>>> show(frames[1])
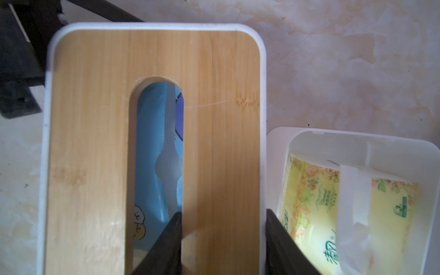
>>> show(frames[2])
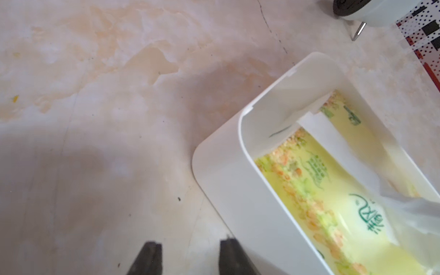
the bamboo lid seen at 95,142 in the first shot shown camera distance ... 82 millimetres
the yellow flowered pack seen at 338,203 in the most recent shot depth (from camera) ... 166 millimetres
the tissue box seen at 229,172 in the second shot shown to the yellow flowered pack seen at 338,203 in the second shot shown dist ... 74 millimetres
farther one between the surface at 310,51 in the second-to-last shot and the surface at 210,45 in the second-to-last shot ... the surface at 310,51 in the second-to-last shot
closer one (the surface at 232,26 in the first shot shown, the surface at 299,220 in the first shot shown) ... the surface at 232,26 in the first shot shown
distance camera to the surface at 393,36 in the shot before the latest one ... 169 millimetres
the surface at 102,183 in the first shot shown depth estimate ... 81 millimetres
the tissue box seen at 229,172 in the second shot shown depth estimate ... 141 millimetres
